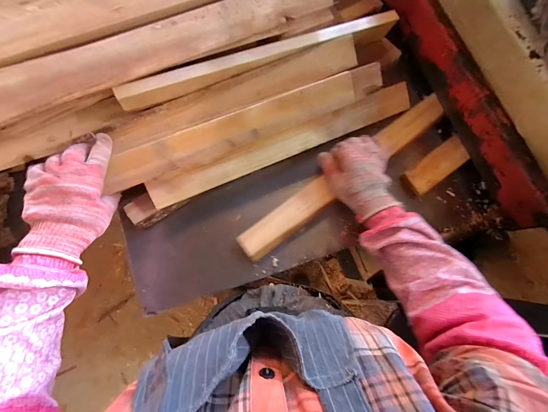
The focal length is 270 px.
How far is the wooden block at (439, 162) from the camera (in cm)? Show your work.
Edges: (408, 187), (463, 145)
True span: about 12.4 cm
Span in pixels = sqrt((463 - 408)^2 + (187 - 145)^2) = 69 px
Distance = focal length * true span / span in pixels = 270 * 12.4 / 69 = 48.5 cm
